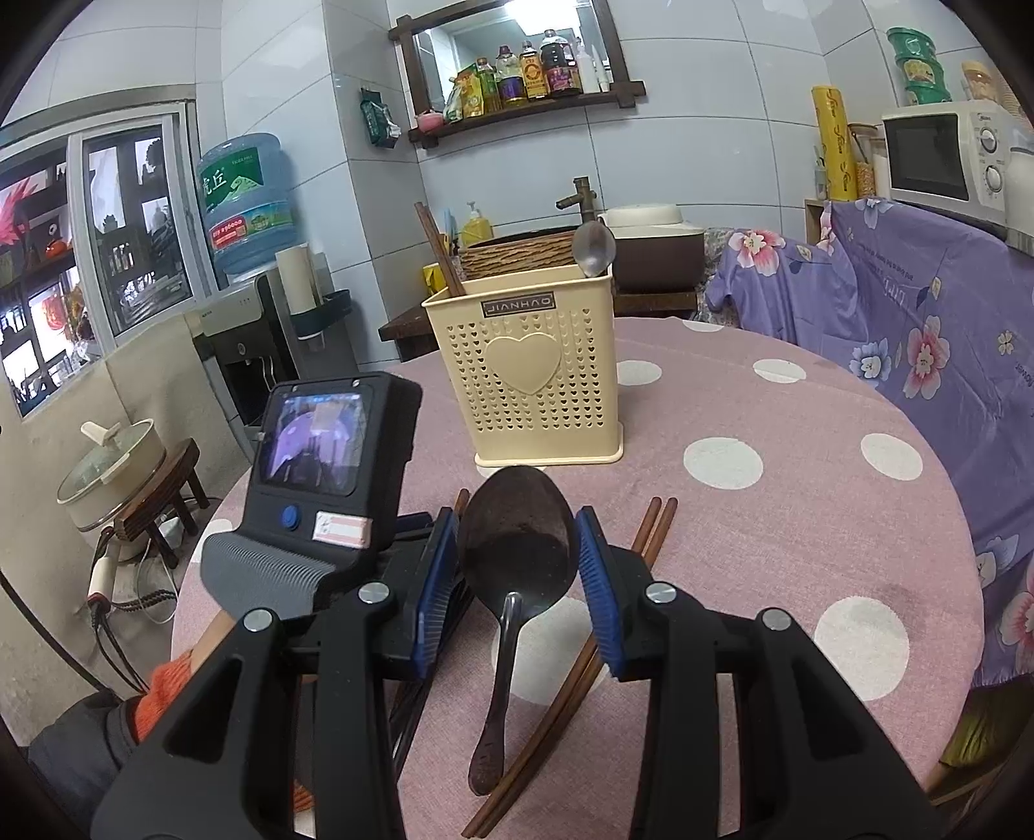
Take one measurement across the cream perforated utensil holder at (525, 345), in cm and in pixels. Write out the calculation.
Real span: about 13.0 cm
Edge pixels: (449, 373), (615, 362)
Span in the image = sqrt((615 - 449)^2 + (373 - 362)^2) = 166 px
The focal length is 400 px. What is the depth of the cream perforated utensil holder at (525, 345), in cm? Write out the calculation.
Depth = focal length * real span / span in the image = 400 * 13.0 / 166 = 31.3 cm
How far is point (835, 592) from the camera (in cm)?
16.2
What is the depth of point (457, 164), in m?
1.14
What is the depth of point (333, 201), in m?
0.90
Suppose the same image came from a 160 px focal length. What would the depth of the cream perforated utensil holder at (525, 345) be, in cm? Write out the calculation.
Depth = focal length * real span / span in the image = 160 * 13.0 / 166 = 12.5 cm
